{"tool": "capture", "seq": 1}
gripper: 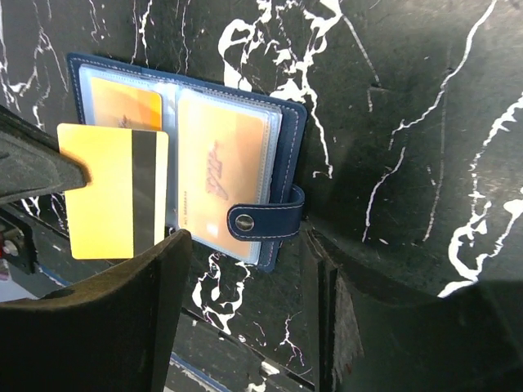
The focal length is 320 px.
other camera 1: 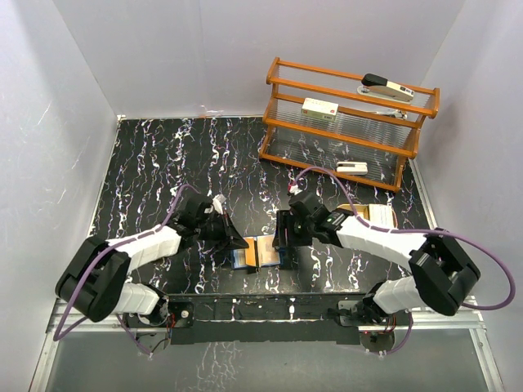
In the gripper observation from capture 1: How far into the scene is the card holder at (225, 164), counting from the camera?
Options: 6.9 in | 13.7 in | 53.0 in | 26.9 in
6.9 in
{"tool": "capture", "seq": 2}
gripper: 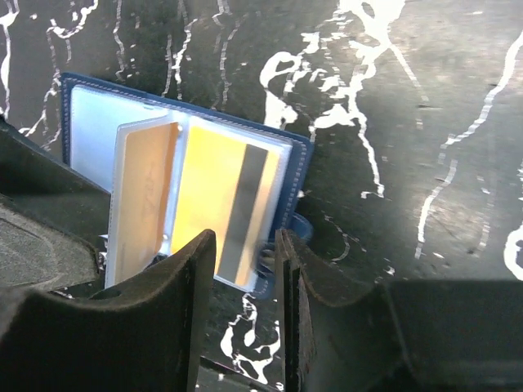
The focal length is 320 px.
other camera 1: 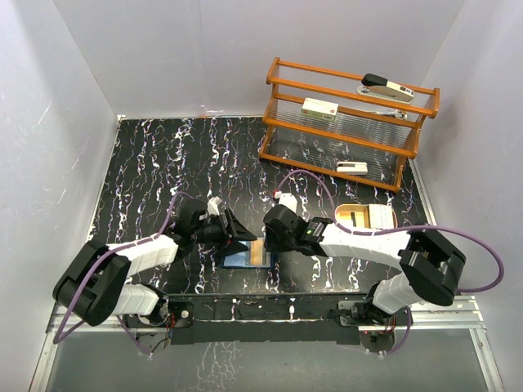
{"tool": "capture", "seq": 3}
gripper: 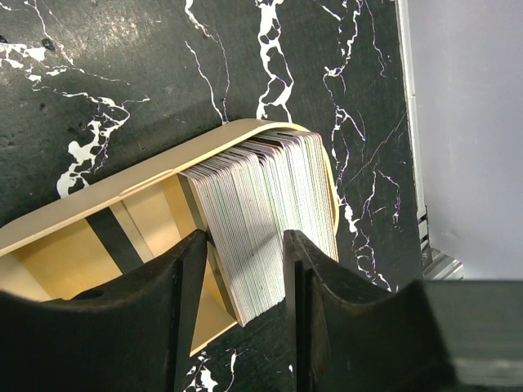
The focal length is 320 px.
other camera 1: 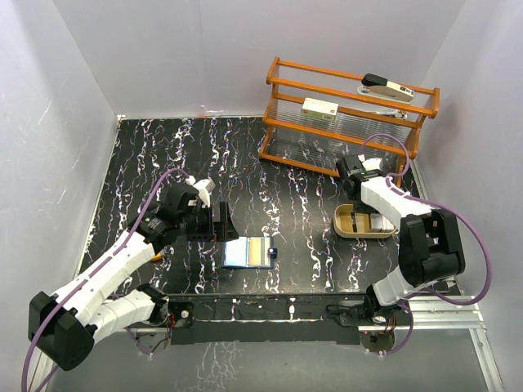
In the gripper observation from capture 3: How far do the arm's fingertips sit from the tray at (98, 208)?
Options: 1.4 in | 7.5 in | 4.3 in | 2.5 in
2.5 in
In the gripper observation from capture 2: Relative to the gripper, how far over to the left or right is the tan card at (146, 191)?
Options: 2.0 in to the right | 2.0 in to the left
2.0 in to the left
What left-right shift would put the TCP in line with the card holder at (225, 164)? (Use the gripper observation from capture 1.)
0.4 in to the left.
